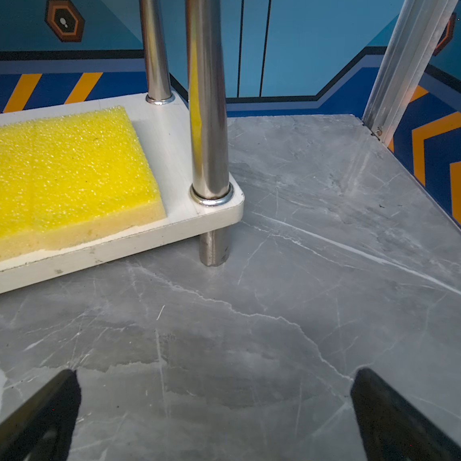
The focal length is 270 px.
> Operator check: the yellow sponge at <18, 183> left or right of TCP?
left
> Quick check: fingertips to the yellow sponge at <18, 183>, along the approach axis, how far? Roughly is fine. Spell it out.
ninety-two millimetres
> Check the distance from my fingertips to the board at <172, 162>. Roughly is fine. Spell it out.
one hundred fifty-seven millimetres
